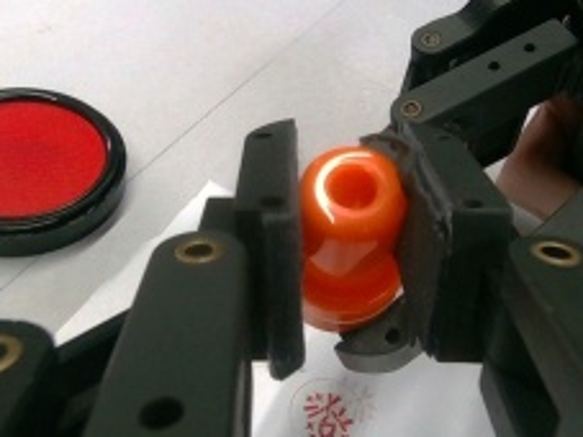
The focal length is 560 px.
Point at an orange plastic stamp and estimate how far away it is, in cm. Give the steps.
Location: (350, 186)
Edges: (353, 147), (353, 327)
Span in pixels = 327 - 147 = 180 px
Real span ≈ 3.6 cm
Distance = focal length · real span / span in pixels = 560 · 3.6 / 180 = 11.2 cm
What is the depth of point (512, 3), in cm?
13.8
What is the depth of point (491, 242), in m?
0.08
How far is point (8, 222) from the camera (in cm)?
17.1
